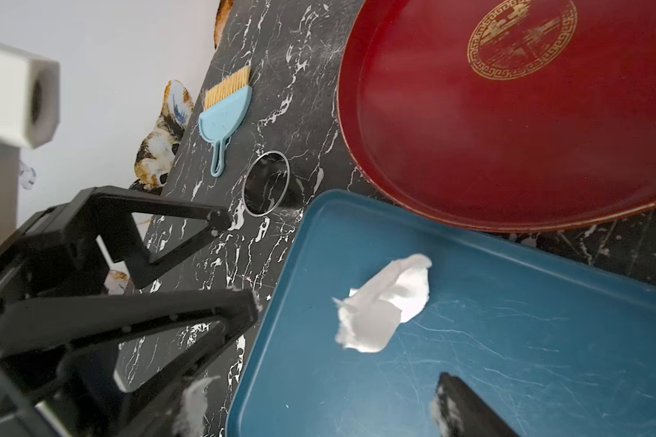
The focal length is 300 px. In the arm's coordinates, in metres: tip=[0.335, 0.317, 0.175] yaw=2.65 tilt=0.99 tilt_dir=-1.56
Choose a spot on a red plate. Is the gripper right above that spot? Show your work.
Red plate: at (551, 79)
Going straight down, the gripper lands at: (449, 366)
Gap right in the picture ≈ 0.097 m
Gap up in the picture ≈ 0.183 m
Picture right, in the arm's axes = (cos(yaw), sin(yaw)) = (cos(2.65), sin(2.65)) = (-0.882, 0.472)
Picture up, in the arm's axes = (-sin(yaw), cos(yaw)) = (-0.472, -0.882)
Move = gap right × picture right + gap up × picture up = 0.097 × (-0.882, 0.472) + 0.183 × (-0.472, -0.882) = (-0.172, -0.116) m
New position = tip + move = (0.335, 0.317) + (-0.172, -0.116) = (0.163, 0.201) m
Length of the move = √((-0.172)² + (-0.116)²) = 0.207 m
Lined up (within 0.02 m)? 0.207 ≥ 0.02, so no
